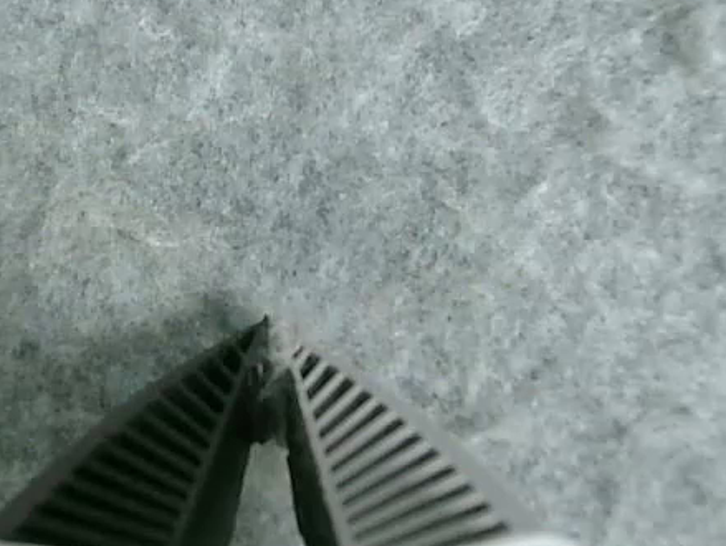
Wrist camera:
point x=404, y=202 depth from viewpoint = 12.8 cm
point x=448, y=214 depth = 12.8 cm
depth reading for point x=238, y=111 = 13.1 cm
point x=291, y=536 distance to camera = 12.9 cm
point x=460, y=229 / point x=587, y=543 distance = 5.4 cm
